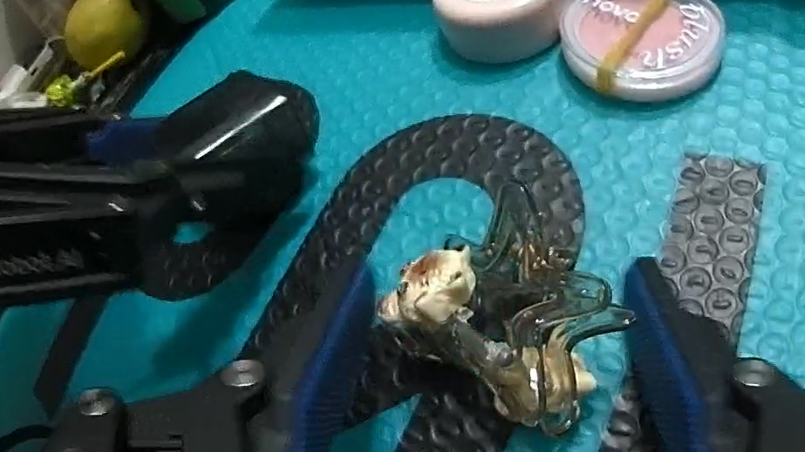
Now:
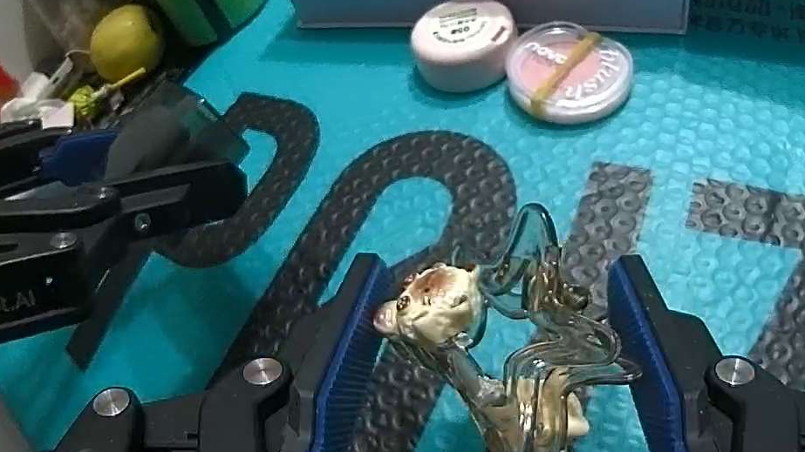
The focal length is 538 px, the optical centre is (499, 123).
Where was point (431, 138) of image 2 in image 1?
[463, 124]
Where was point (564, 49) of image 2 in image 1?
[634, 4]
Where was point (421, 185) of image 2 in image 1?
[453, 188]
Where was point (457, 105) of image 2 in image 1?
[496, 80]
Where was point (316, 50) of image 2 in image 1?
[319, 19]
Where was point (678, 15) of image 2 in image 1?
out of view
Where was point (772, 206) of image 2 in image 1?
out of view
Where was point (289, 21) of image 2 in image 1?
out of view
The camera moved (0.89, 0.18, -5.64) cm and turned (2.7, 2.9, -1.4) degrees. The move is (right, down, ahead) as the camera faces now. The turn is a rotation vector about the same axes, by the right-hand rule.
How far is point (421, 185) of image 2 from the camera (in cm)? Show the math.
In image 1: (453, 188)
Lens distortion: small
Corrected for the turn = (453, 188) rotated by (-2.7, -2.9, 1.4) degrees = (423, 213)
Shift in y = 213 - 185 = 28 px
Pixels from centre = 213 - 123 = 90 px
Depth = (focal length · move down - pixels from centre · move ahead) / shift = (538 · 0.18 - 90 · (-5.64)) / 28 = (96.84 - (-507.6)) / 28 = 604.44 / 28 = 21.6 cm
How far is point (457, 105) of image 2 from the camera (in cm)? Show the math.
In image 1: (496, 80)
Lens distortion: small
Corrected for the turn = (496, 80) rotated by (-2.7, -2.9, 1.4) degrees = (470, 105)
Shift in x = 470 - 457 = 13 px
Pixels from centre = 470 - 499 = -29 px
Depth = (focal length · move right - pixels from centre · move ahead) / shift = (538 · 0.89 - (-29) · (-5.64)) / 13 = (478.82 - 163.56) / 13 = 315.26 / 13 = 24.3 cm
